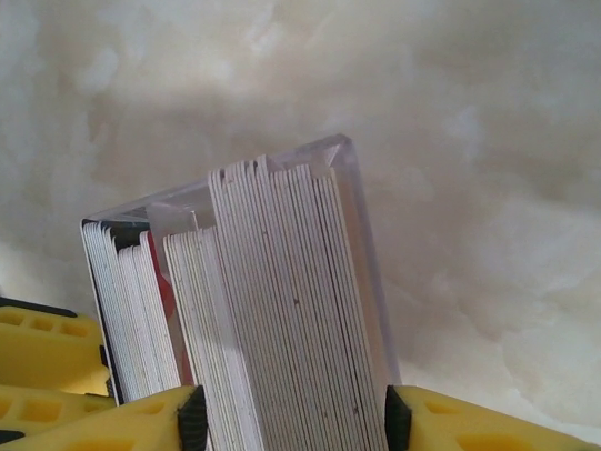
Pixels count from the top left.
the surface at (269, 76) camera range ... 169 mm
camera-to-surface at (236, 177) distance ... 107 mm
the surface at (238, 2) camera distance ... 171 mm
range the surface at (546, 379) to the surface at (528, 423) ... 86 mm
the surface at (57, 274) distance from viewpoint ... 216 mm
the surface at (546, 379) depth estimate ... 143 mm
the surface at (238, 2) → the surface at (249, 373) length ... 139 mm
